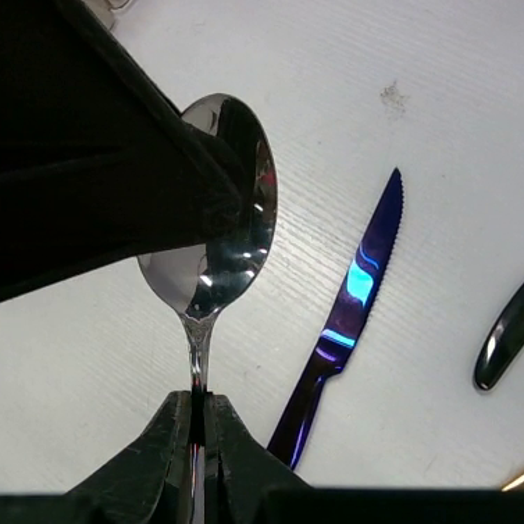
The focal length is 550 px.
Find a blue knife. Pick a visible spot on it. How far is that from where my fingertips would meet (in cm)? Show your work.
Where the fingertips would meet: at (197, 405), depth ≈ 14.9 cm
Blue knife: at (355, 302), depth ≈ 28.9 cm
Forward = object depth - fingertip depth = 28.9 - 14.9 = 14.0 cm
Right of the fingertips ≈ 8.4 cm
Down from the fingertips ≈ -3.5 cm
Distance = sqrt(forward^2 + right^2 + down^2) = sqrt(14.0^2 + 8.4^2 + (-3.5)^2) = 16.7 cm
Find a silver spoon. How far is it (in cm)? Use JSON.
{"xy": [199, 278], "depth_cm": 13.4}
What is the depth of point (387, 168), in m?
0.300
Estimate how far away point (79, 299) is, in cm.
33.2
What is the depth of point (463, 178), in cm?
28.9
